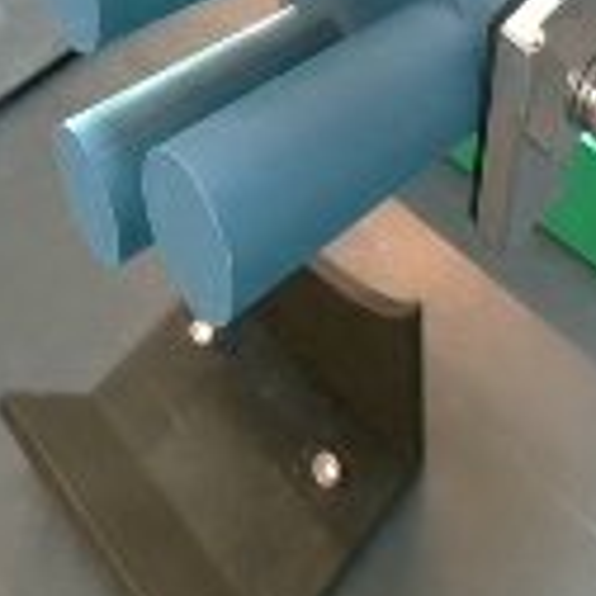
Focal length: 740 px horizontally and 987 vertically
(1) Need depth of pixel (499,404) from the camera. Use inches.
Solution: approximately 11.6 inches
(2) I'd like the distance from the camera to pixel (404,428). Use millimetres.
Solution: approximately 271 millimetres
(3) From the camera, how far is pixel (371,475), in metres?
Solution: approximately 0.281 metres
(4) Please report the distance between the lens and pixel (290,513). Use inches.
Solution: approximately 11.0 inches
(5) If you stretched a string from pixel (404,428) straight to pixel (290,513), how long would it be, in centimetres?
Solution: approximately 4.8 centimetres
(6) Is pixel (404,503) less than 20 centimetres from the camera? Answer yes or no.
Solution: no
